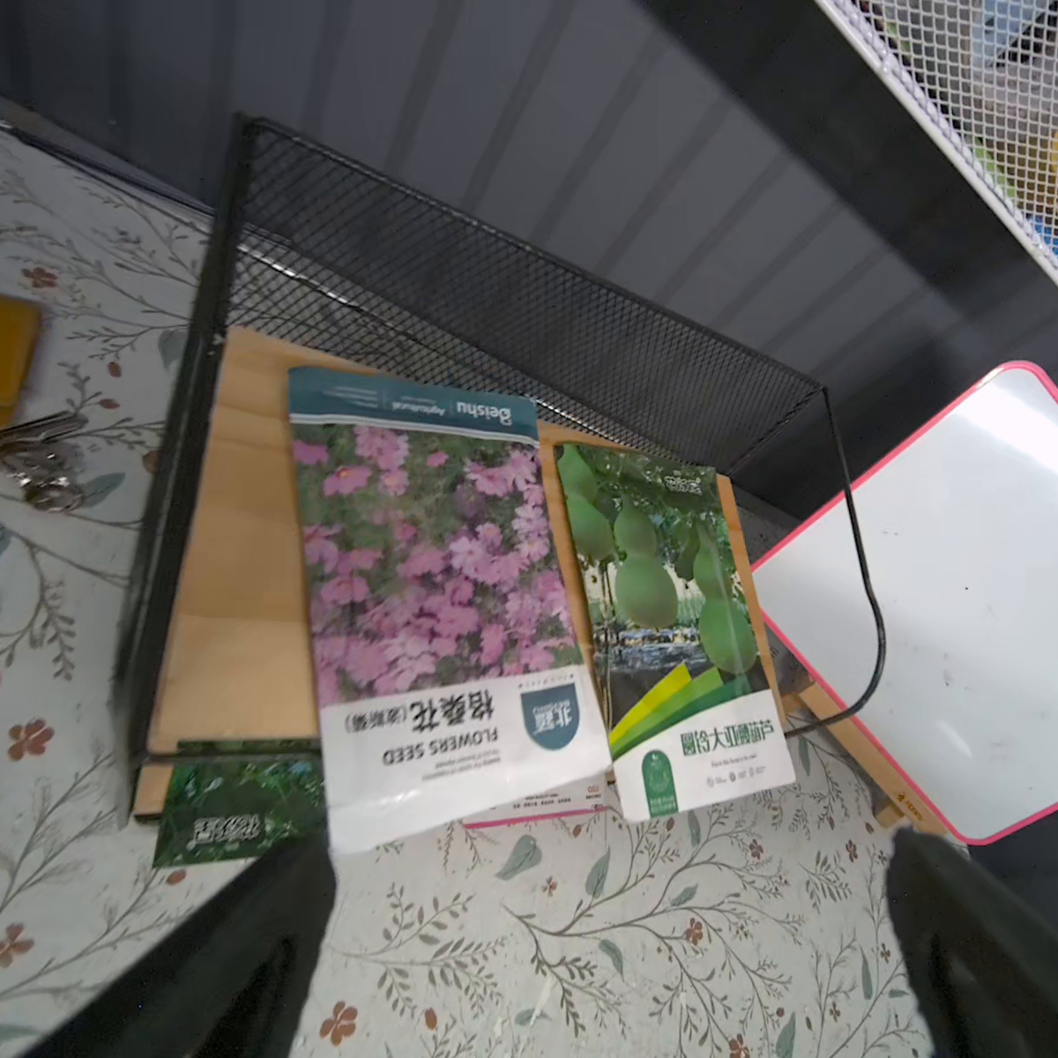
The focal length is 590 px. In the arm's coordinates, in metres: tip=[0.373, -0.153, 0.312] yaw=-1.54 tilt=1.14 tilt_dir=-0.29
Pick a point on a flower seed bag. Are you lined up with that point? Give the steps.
Flower seed bag: pixel (433, 587)
Where the gripper would land if lowered straight down: (269, 916)
Gap right in the image: about 0.003 m
Gap up in the image: about 0.100 m
Image right, in the arm's axes = (cos(yaw), sin(yaw)) = (cos(-1.54), sin(-1.54)) = (0.031, -1.000)
Image up, in the arm's axes = (-sin(yaw), cos(yaw)) = (1.000, 0.031)
Move = gap right * image right + gap up * image up = 0.003 * (0.031, -1.000) + 0.100 * (1.000, 0.031) = (0.100, 0.000) m
Goal = tip + move = (0.373, -0.153) + (0.100, 0.000) = (0.473, -0.153) m
Distance to move = sqrt(0.100^2 + 0.000^2) = 0.100 m
Lined up (within 0.02 m)? 0.100 >= 0.02, so no
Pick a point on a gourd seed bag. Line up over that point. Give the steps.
Gourd seed bag: pixel (671, 605)
Where the gripper would land if lowered straight down: (269, 916)
Gap right in the image: about 0.131 m
Gap up in the image: about 0.129 m
Image right, in the arm's axes = (cos(yaw), sin(yaw)) = (cos(-1.54), sin(-1.54)) = (0.031, -1.000)
Image up, in the arm's axes = (-sin(yaw), cos(yaw)) = (1.000, 0.031)
Move = gap right * image right + gap up * image up = 0.131 * (0.031, -1.000) + 0.129 * (1.000, 0.031) = (0.133, -0.127) m
Goal = tip + move = (0.373, -0.153) + (0.133, -0.127) = (0.506, -0.280) m
Distance to move = sqrt(0.133^2 + (-0.127)^2) = 0.184 m
Lined up to begin with (within 0.02 m)? 0.184 >= 0.02, so no
